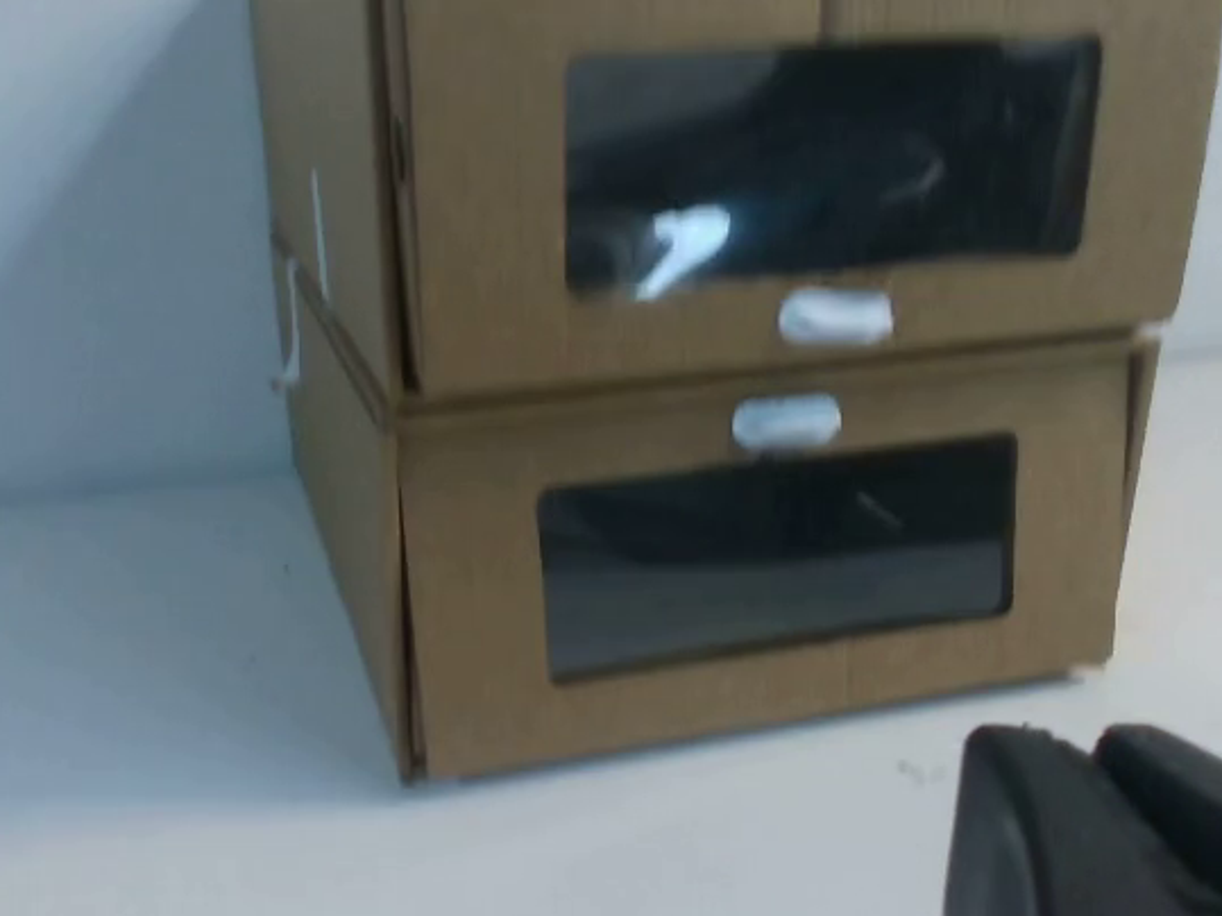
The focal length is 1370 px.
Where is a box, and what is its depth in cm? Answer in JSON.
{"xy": [545, 182], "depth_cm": 33.5}
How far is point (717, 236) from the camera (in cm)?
35.7
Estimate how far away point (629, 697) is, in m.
0.402
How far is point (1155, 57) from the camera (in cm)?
36.9
